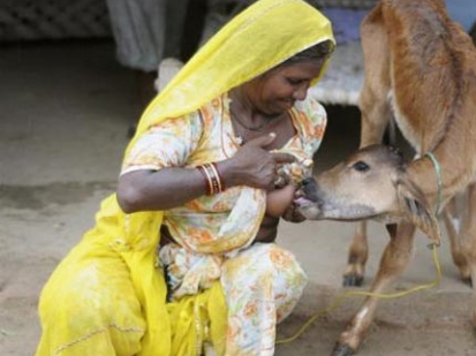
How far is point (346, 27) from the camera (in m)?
7.60
